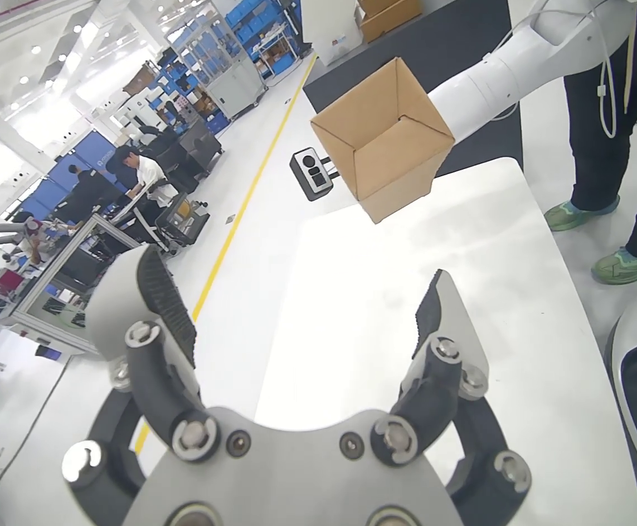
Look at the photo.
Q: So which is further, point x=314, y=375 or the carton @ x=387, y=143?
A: Point x=314, y=375
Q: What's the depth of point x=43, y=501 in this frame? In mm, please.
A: 1706mm
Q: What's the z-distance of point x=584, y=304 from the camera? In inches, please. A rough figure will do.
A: 38in
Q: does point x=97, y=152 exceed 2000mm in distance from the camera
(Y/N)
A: Y
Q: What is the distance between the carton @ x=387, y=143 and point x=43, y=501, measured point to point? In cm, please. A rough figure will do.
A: 335cm
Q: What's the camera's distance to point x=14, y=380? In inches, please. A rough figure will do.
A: 141in
